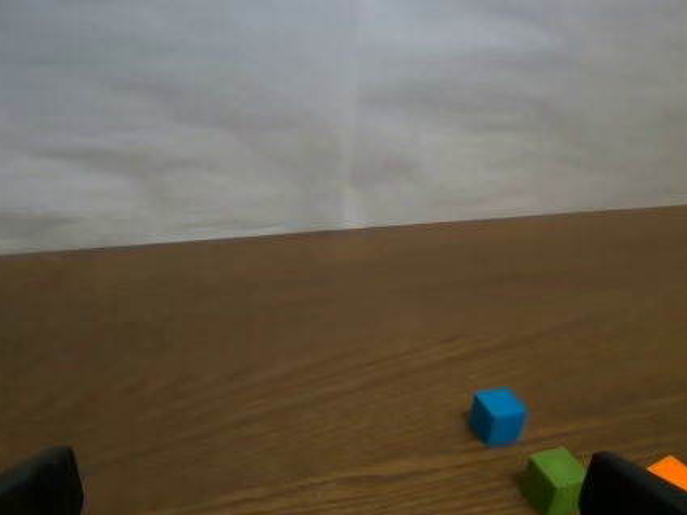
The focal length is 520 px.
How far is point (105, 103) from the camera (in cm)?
53.6
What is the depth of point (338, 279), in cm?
56.9
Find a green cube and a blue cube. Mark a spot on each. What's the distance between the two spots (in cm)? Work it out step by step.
Green cube: at (552, 482), depth ≈ 30.5 cm
Blue cube: at (499, 411), depth ≈ 35.6 cm
Offset in the image plane ≈ 3.3 cm
Depth offset = 35.6 - 30.5 = 5.1 cm
Distance = √(offset in the image plane² + depth offset²) = √(3.3² + 5.1²) = 6.1 cm
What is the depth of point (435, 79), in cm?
62.9
